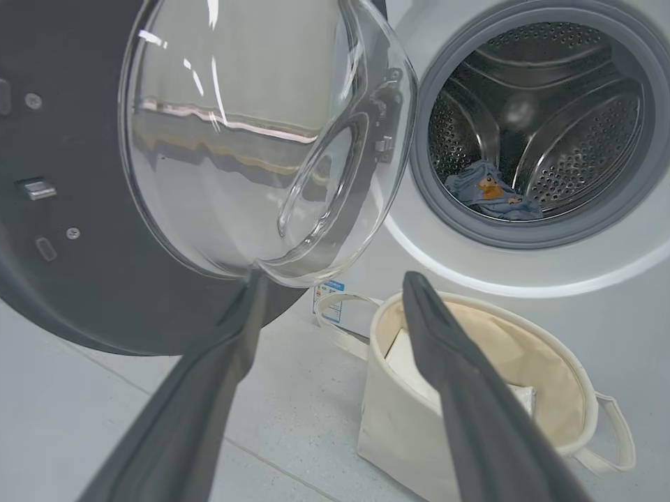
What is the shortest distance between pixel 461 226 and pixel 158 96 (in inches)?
18.70

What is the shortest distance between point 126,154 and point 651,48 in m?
0.531

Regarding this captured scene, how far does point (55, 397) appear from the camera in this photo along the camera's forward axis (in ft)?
2.019

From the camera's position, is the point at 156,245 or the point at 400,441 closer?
the point at 156,245

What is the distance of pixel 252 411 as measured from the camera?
0.622 meters

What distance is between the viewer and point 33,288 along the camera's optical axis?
198 mm

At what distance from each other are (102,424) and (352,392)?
43.3 centimetres

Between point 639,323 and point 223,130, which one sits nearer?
point 223,130

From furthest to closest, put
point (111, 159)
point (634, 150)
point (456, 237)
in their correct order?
point (456, 237)
point (634, 150)
point (111, 159)

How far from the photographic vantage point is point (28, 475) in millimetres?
499

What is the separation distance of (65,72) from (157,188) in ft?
0.273

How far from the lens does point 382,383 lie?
17.93 inches

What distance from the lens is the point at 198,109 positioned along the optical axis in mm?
239

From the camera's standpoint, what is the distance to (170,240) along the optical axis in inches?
10.36

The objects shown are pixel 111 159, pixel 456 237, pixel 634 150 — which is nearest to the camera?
pixel 111 159

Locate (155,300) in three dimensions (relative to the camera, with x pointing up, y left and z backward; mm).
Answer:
(-40, 143, -277)

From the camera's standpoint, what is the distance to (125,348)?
27.1 centimetres

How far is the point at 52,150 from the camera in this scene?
0.598 feet

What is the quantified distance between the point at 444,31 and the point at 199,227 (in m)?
0.404

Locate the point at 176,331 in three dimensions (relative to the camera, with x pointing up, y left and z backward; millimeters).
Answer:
(-71, 141, -308)

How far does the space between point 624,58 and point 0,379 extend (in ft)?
3.652

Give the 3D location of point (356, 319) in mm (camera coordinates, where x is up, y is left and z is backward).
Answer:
(-148, -46, -741)

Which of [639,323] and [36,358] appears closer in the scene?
[639,323]
